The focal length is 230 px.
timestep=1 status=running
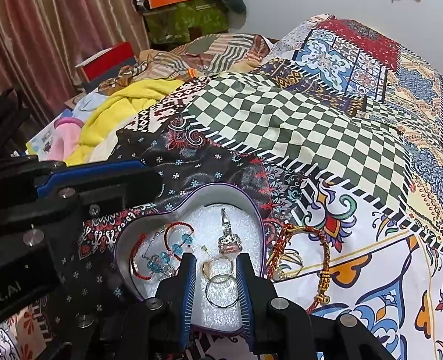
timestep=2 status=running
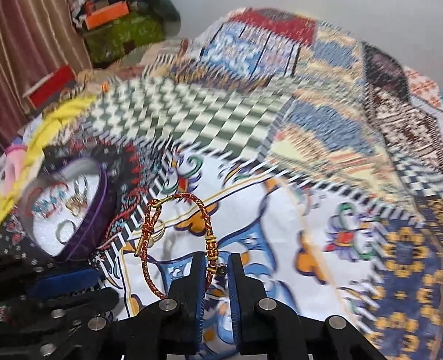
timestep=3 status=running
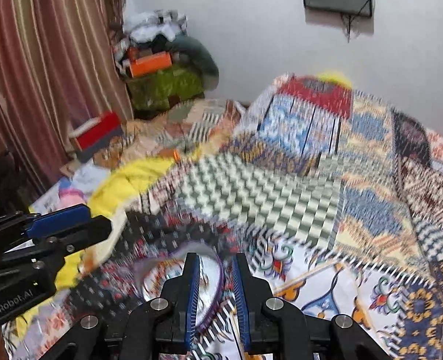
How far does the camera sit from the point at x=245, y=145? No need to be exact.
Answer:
Depth: 543 mm.
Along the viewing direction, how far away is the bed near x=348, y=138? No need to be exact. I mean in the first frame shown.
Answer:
Roughly 191 mm from the viewpoint.
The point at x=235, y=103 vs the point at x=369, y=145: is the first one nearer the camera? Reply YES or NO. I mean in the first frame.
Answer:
NO
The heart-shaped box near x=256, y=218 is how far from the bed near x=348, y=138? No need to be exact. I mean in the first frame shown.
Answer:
approx 127 mm
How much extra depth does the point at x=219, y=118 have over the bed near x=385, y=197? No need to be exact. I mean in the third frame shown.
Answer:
The point at x=219, y=118 is farther by 691 mm.
